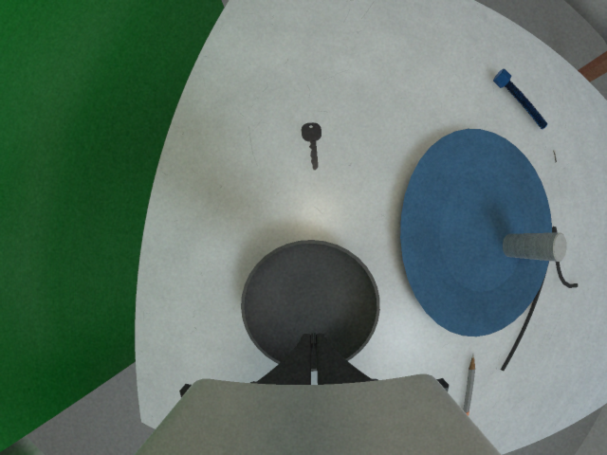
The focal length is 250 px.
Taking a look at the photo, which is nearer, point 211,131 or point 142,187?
point 211,131

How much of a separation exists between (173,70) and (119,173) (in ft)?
0.719

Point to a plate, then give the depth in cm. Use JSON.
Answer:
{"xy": [470, 231], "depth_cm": 23.9}

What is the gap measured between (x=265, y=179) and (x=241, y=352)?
0.186m

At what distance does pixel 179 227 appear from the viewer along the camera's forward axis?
0.830 feet

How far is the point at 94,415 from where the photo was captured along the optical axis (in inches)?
46.87

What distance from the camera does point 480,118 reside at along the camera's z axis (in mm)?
246

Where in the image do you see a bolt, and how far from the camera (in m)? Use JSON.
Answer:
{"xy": [520, 98], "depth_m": 0.230}

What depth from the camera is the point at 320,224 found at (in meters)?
0.248

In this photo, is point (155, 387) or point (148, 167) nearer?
point (155, 387)

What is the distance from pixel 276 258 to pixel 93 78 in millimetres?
330

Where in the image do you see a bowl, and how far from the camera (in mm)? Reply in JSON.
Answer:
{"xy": [310, 300], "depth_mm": 242}

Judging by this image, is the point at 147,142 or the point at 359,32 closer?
the point at 359,32

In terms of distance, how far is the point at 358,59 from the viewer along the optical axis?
253mm

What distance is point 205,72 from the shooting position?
10.19 inches

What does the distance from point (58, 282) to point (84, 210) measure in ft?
0.347

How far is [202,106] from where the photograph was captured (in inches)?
10.12

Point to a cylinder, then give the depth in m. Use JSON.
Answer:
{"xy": [536, 245], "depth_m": 0.178}

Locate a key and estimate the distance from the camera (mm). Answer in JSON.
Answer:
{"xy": [312, 138], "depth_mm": 248}

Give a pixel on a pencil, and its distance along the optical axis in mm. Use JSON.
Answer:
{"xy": [469, 386], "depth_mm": 227}

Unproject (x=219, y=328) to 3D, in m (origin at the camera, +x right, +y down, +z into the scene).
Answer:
(-0.090, 0.109, 0.248)

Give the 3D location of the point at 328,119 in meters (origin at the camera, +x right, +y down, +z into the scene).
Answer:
(0.027, -0.114, 0.252)

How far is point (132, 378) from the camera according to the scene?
1190 millimetres
